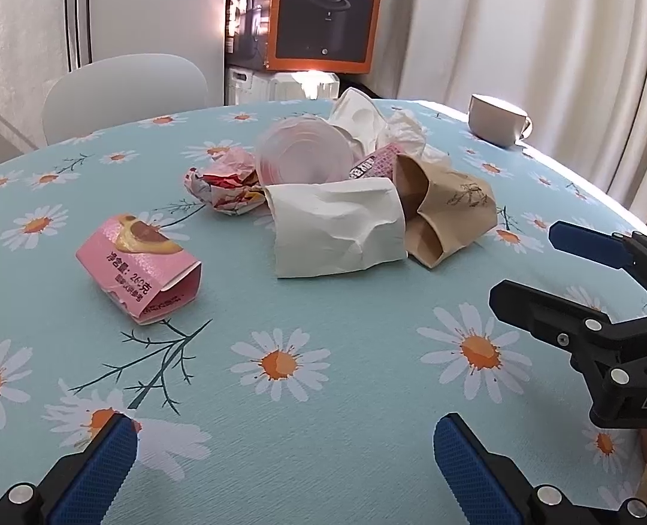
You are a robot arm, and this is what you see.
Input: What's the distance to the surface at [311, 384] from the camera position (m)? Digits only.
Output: 0.147
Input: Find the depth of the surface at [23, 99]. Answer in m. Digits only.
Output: 0.750
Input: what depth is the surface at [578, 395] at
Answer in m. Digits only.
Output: 0.159
